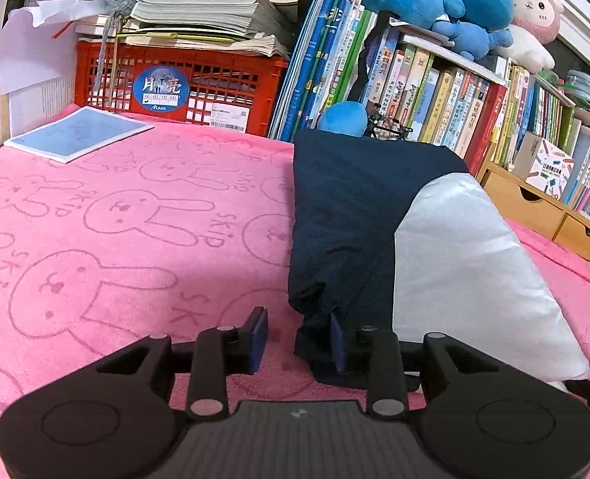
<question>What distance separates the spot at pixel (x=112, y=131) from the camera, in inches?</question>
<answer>approx. 14.1 inches</answer>
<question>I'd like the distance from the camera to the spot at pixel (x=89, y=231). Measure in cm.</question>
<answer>approx. 18.7 centimetres</answer>
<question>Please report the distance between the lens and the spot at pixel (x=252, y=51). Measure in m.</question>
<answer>approx. 0.311 metres</answer>
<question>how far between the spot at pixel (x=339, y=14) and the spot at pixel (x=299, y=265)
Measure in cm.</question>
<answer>approx. 38.0 centimetres</answer>
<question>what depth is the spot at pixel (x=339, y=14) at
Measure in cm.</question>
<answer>approx. 34.7 centimetres</answer>
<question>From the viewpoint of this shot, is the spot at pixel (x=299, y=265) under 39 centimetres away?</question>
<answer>yes</answer>
